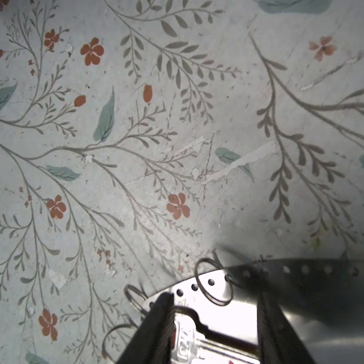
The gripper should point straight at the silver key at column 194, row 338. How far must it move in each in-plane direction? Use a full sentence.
Aiming the tool tip at the silver key at column 194, row 338 without moving forward requires 0.01 m to the left and 0.05 m down.
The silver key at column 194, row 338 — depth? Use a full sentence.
The silver key at column 194, row 338 appears at a camera distance of 0.13 m.
